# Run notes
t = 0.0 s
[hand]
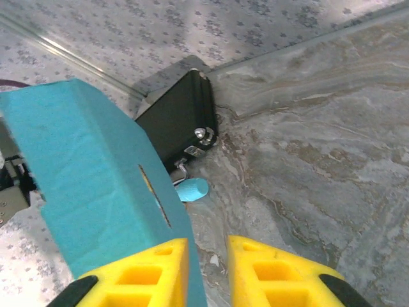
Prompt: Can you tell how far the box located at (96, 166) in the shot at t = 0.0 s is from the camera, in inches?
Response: 4.6 inches

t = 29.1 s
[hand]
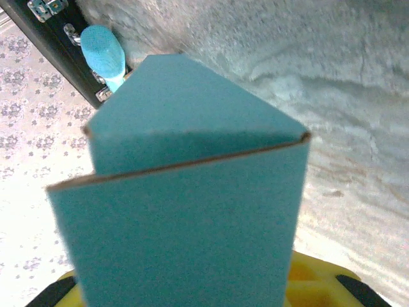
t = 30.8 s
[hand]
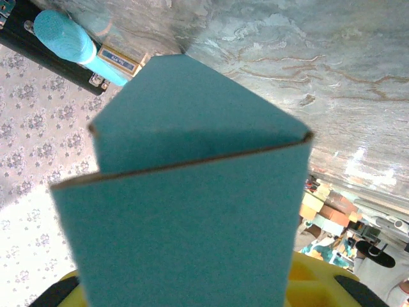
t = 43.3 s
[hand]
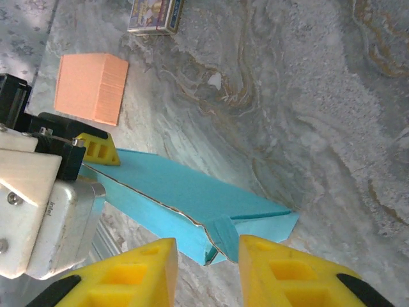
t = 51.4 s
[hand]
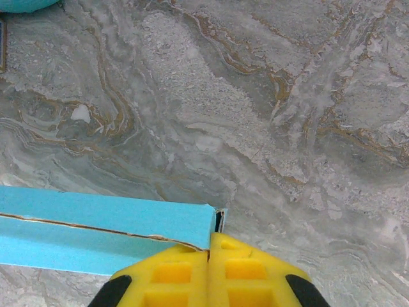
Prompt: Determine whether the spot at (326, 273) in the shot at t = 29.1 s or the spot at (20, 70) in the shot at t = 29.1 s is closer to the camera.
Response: the spot at (326, 273) in the shot at t = 29.1 s

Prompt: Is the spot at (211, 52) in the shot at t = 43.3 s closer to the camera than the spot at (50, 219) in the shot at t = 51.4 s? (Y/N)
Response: N

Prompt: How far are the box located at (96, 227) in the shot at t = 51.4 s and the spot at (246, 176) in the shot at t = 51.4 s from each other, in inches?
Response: 6.0 inches

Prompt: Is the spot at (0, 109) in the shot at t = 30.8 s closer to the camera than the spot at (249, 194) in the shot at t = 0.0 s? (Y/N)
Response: N

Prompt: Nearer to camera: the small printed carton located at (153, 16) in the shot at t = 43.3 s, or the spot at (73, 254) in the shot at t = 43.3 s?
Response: the spot at (73, 254) in the shot at t = 43.3 s

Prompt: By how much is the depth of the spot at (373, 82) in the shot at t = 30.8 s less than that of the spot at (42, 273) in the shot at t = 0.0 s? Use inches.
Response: 25.2 inches

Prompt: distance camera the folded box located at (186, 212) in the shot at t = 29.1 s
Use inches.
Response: 1.8 inches

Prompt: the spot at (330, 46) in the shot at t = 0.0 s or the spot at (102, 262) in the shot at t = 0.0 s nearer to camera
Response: the spot at (102, 262) in the shot at t = 0.0 s

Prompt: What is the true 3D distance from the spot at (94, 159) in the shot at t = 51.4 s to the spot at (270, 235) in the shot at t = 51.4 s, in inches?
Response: 7.1 inches

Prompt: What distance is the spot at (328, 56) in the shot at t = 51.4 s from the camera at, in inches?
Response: 9.1 inches

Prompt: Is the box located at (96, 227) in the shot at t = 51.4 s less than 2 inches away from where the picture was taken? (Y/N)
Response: N

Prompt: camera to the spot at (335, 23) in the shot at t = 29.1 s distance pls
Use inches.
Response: 3.6 inches

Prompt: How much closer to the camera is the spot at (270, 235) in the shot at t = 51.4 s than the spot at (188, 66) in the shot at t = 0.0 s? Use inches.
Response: 18.4 inches

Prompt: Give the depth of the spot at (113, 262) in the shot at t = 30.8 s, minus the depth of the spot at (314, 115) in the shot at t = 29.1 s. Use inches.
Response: -3.5 inches

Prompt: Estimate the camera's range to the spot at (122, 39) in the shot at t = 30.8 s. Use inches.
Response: 10.4 inches

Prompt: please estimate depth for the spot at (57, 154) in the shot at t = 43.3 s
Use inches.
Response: 4.2 inches

